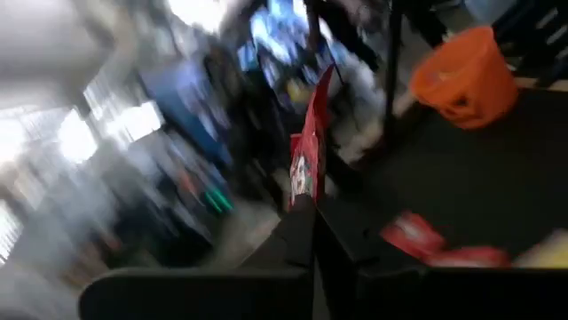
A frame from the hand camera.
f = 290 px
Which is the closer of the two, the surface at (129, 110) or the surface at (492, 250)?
The surface at (492, 250).
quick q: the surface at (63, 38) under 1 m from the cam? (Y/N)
N.
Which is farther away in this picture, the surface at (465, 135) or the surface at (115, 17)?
The surface at (115, 17).
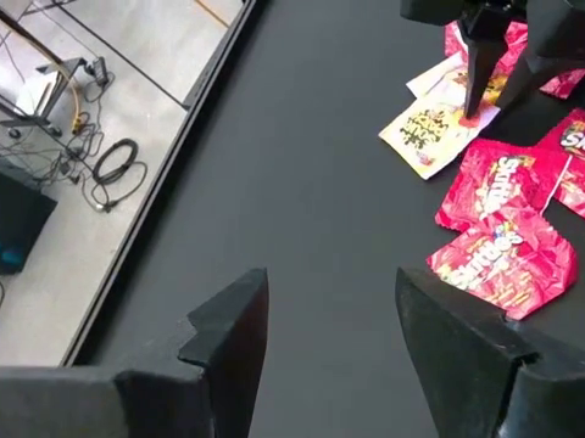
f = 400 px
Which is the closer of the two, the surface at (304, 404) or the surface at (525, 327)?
The surface at (525, 327).
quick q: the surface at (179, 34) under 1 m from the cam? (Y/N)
N.
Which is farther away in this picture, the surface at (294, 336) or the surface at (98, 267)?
The surface at (98, 267).
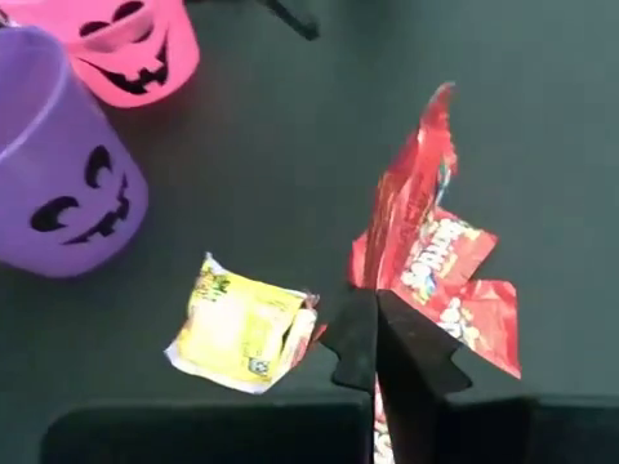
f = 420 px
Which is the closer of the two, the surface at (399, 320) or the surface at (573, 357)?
The surface at (399, 320).
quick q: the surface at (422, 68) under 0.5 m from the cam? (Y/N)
Y.
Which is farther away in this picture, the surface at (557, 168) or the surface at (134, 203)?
The surface at (134, 203).
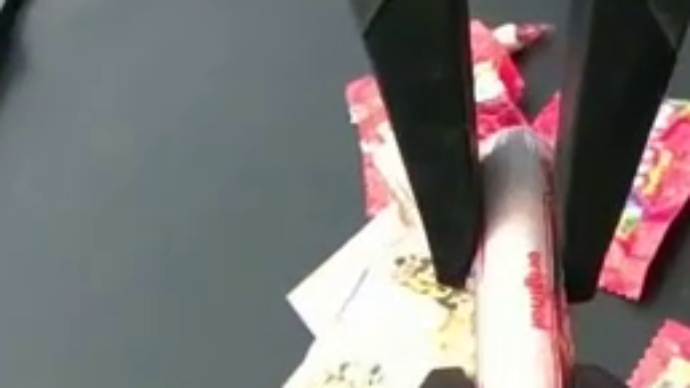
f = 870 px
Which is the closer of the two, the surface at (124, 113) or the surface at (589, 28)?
The surface at (589, 28).
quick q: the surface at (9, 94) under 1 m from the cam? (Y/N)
Y.
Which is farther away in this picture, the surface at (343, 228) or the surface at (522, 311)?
The surface at (343, 228).
